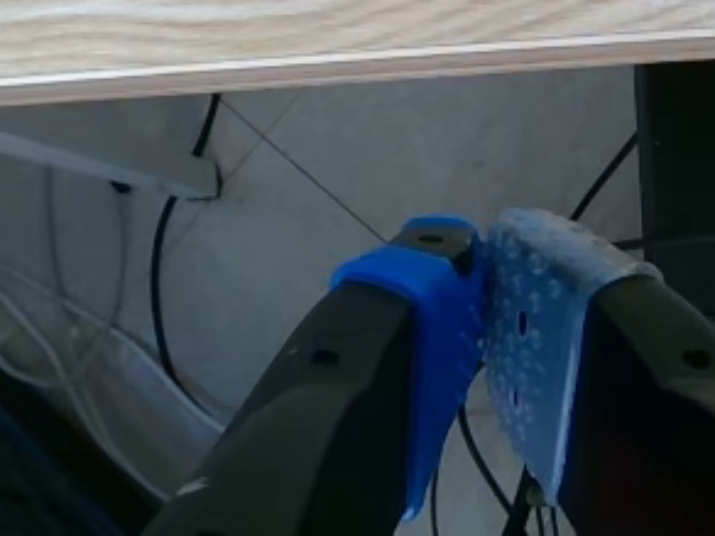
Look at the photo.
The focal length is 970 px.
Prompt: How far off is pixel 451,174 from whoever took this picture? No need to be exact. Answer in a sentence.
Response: Pixel 451,174 appears at a camera distance of 86 centimeters.

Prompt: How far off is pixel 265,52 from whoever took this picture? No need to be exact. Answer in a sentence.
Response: Pixel 265,52 appears at a camera distance of 16 centimeters.

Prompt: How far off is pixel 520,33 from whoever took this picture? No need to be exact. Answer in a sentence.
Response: Pixel 520,33 appears at a camera distance of 15 centimeters.

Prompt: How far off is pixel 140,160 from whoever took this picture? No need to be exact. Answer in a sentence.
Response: Pixel 140,160 appears at a camera distance of 72 centimeters.

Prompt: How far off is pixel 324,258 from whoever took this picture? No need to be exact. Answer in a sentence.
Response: Pixel 324,258 appears at a camera distance of 89 centimeters.

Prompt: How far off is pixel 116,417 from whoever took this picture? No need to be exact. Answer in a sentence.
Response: Pixel 116,417 appears at a camera distance of 92 centimeters.

